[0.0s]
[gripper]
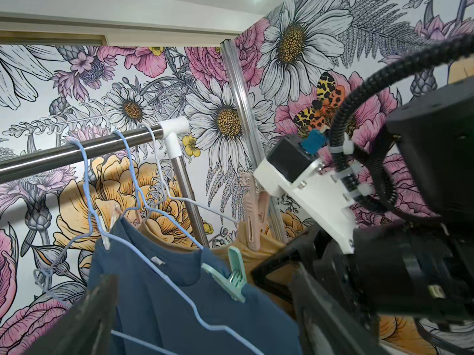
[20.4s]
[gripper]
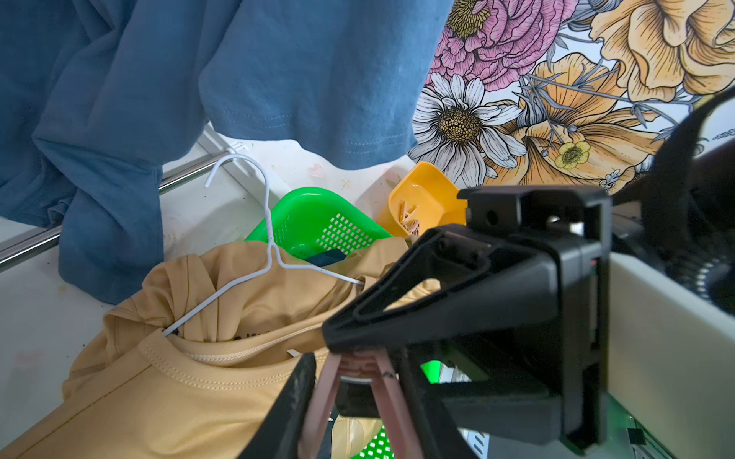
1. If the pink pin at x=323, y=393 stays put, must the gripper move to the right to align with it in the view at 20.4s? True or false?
False
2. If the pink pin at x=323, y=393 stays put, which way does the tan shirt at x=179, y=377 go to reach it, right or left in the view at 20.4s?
Right
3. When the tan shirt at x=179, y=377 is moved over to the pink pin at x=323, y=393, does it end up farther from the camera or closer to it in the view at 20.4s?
Closer
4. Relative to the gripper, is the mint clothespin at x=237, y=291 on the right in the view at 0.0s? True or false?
True
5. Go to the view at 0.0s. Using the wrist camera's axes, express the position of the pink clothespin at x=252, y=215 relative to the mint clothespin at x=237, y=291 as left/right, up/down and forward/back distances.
Right by 1.7 cm, up by 6.5 cm, forward by 1.4 cm
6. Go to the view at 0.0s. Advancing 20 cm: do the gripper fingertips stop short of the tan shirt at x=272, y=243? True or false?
False
